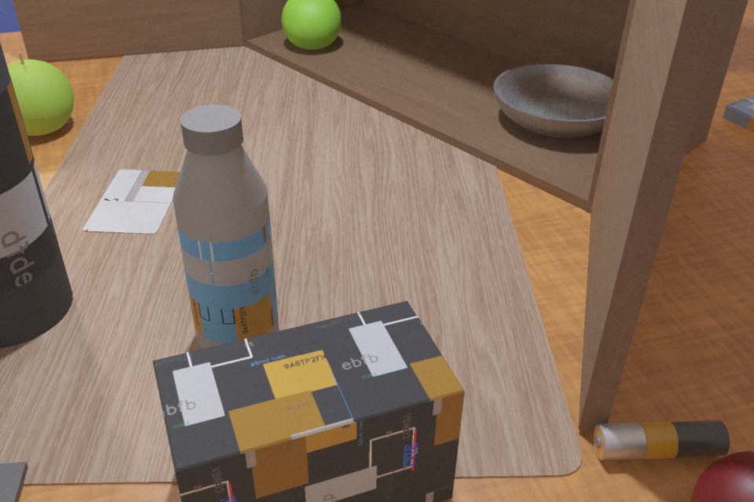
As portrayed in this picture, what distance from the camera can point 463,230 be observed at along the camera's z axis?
0.566m

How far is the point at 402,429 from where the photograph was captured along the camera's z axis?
336 millimetres

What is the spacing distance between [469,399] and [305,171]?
0.269 meters

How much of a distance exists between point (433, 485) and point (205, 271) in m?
0.163

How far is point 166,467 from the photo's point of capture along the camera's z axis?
1.297 ft

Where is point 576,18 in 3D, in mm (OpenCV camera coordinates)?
(186, -218, 726)

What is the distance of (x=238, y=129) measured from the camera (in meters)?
0.387

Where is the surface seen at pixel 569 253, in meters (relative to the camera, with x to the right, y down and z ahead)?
(0.136, 0.002, 0.548)

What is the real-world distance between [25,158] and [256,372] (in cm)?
19.4

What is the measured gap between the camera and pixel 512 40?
2.593 ft

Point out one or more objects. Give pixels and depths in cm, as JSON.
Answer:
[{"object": "bottle", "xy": [224, 230], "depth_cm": 40.0}, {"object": "bowl", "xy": [554, 98], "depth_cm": 71.4}]

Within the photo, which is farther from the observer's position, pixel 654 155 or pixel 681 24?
pixel 654 155

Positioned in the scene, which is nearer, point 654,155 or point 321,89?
point 654,155

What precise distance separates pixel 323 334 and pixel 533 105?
1.373 ft

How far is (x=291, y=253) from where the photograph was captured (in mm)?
542

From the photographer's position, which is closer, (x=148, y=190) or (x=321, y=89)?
(x=148, y=190)

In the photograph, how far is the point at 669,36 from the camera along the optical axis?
30.8 cm

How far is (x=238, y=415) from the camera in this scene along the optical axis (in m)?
0.323
